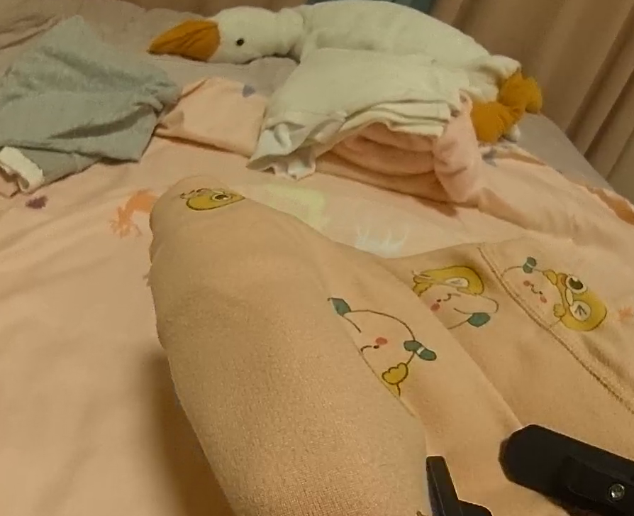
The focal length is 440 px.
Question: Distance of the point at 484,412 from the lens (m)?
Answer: Approximately 0.120 m

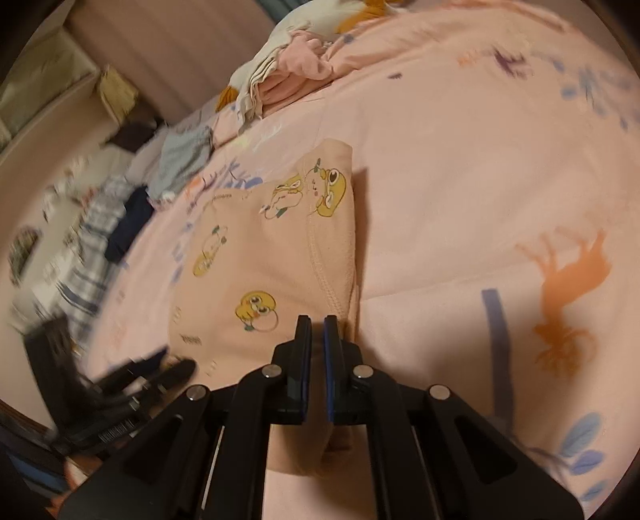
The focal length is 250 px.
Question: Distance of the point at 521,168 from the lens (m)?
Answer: Approximately 0.112 m

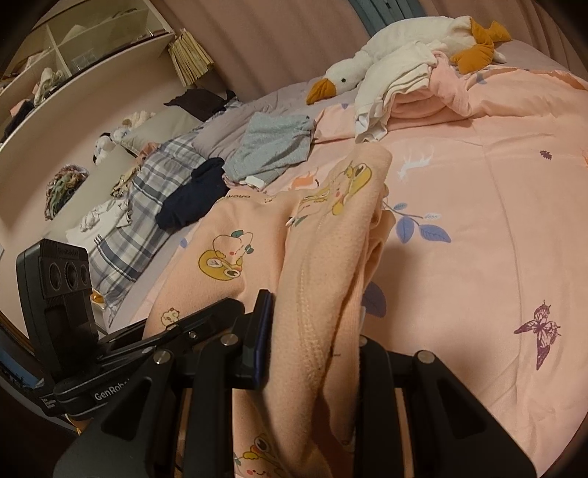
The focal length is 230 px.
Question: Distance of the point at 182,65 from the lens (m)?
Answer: Approximately 1.093 m

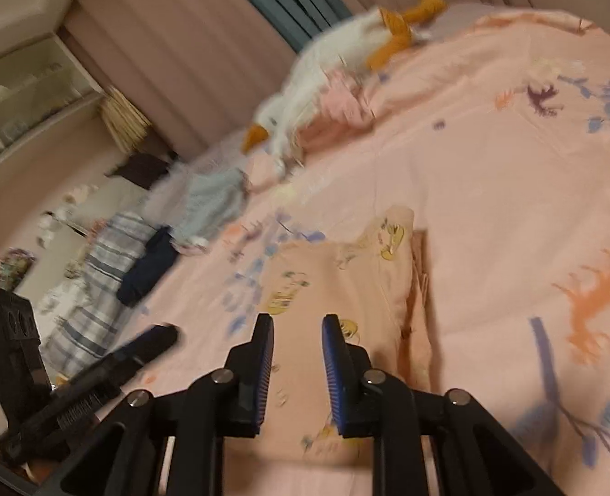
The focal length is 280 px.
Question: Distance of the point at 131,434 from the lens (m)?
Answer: Approximately 0.050 m

